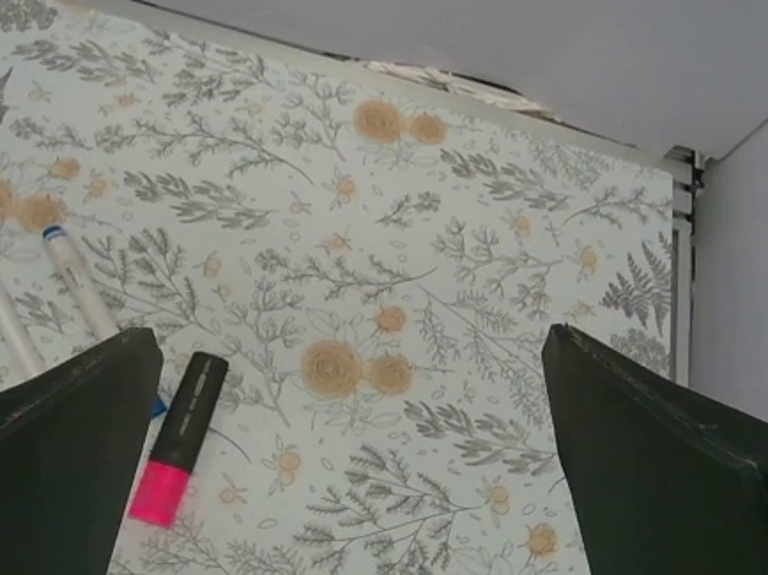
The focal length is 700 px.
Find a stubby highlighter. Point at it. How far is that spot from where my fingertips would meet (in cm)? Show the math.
Where the fingertips would meet: at (349, 343), depth ≈ 14.9 cm
Stubby highlighter: at (181, 439), depth ≈ 41.4 cm
Ahead = object depth - fingertip depth = 41.4 - 14.9 = 26.5 cm
Right of the fingertips ≈ -10.3 cm
Down from the fingertips ≈ 9.2 cm
Straight-line distance = sqrt(ahead^2 + right^2 + down^2) = sqrt(26.5^2 + (-10.3)^2 + 9.2^2) = 29.9 cm
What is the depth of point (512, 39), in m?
0.55
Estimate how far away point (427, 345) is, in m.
0.48
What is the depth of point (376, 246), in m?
0.51
